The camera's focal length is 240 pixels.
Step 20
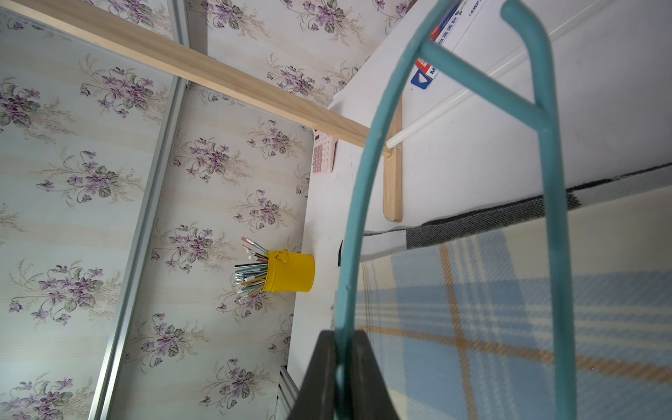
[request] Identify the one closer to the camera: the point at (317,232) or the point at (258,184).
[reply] point at (317,232)
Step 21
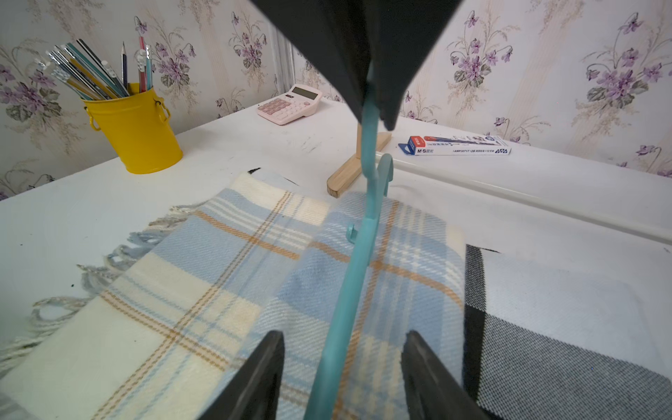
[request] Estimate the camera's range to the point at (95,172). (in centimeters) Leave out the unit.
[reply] 41.1
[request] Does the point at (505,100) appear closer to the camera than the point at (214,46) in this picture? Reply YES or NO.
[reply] YES.
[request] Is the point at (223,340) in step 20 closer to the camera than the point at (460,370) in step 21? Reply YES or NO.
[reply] NO.
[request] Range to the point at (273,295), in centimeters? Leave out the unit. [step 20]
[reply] 69.8
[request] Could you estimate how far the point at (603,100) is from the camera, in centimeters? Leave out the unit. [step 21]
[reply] 41.9
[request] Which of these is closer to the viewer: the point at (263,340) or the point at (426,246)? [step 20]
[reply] point at (426,246)
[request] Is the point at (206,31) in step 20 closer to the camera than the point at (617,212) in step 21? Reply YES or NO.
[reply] NO.
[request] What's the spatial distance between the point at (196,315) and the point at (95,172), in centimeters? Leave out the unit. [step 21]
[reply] 40.0
